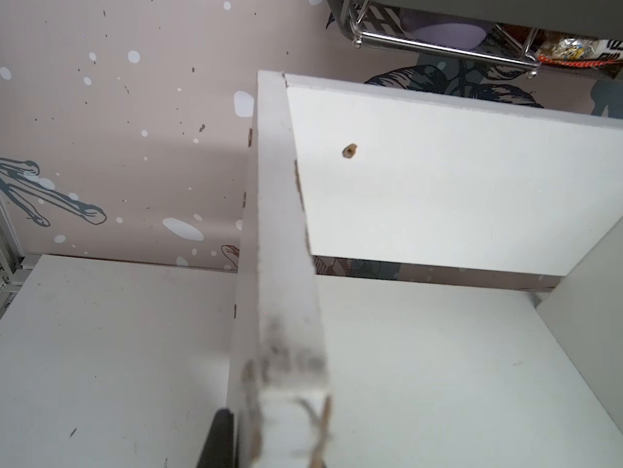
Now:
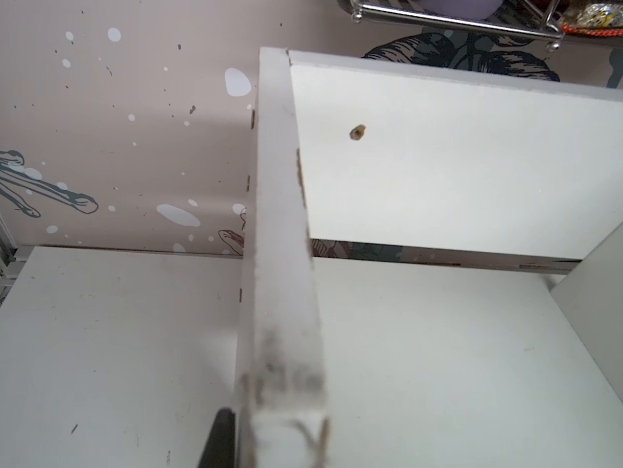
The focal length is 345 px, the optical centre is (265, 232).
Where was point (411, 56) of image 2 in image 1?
[407, 85]
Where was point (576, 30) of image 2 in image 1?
[552, 61]
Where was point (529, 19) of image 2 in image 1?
[511, 52]
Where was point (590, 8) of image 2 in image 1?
[563, 42]
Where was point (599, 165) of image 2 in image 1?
[569, 170]
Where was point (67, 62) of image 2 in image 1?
[88, 80]
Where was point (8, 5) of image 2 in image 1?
[39, 27]
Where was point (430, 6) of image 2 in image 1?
[422, 37]
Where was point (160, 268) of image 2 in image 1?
[163, 279]
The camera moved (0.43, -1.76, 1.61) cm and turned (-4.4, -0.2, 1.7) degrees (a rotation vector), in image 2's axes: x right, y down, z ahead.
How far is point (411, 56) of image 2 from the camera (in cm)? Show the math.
Same point in image 1: (407, 85)
Lens distortion: small, but non-square pixels can throw off triangulation
Estimated depth ≈ 38.0 cm
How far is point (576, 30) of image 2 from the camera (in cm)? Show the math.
Same point in image 1: (552, 61)
Lens distortion: small, but non-square pixels can throw off triangulation
Estimated depth ≈ 20.7 cm
